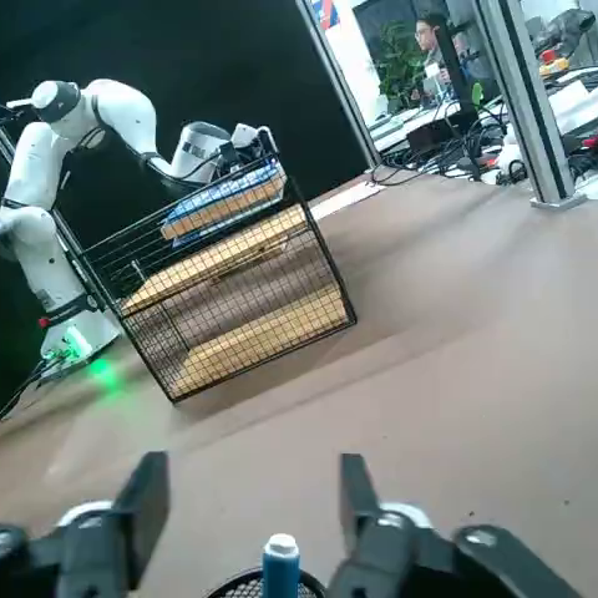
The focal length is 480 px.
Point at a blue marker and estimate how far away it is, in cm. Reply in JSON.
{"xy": [280, 552], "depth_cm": 16.4}
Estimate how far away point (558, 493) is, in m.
0.293
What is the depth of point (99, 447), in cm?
69.3
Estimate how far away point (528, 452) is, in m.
0.331
